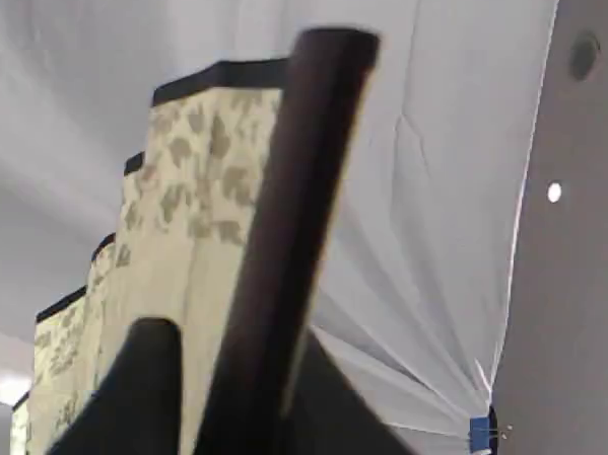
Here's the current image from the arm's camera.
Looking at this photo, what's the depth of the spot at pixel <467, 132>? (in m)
1.49 m
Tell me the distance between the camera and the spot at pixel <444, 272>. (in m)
1.53 m
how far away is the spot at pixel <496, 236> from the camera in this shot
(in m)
1.57 m
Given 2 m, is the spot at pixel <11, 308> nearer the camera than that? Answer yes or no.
Yes
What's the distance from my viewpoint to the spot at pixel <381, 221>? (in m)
1.45 m
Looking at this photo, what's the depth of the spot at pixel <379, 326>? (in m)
1.49 m
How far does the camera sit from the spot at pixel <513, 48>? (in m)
1.49 m
